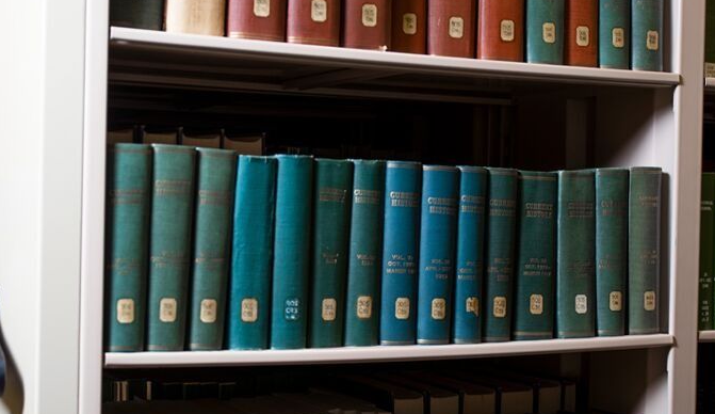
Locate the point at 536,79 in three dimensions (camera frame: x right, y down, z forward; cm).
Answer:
(26, -19, 158)

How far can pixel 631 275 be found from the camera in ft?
5.33

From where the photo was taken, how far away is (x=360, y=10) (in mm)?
1425

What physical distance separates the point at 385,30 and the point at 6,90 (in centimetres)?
51

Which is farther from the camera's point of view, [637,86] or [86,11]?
[637,86]

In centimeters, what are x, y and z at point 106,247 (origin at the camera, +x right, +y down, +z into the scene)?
(-30, 5, 125)

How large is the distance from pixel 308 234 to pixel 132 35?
34 cm

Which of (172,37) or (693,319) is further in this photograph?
(693,319)

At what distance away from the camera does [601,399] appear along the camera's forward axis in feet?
5.86

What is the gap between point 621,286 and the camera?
5.32ft

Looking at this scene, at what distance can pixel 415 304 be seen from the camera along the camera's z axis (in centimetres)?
146

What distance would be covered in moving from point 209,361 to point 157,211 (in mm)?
194

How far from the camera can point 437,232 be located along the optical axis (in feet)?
4.85

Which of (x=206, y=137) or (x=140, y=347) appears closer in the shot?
(x=140, y=347)

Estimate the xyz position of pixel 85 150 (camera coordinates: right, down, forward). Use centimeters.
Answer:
(-32, -7, 122)

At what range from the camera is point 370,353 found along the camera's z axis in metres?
1.39

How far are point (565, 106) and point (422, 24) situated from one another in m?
0.43

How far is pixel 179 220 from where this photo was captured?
128 centimetres

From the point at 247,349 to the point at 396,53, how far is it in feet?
1.45

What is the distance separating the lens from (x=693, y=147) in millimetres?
1666

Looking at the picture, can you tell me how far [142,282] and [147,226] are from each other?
7 cm
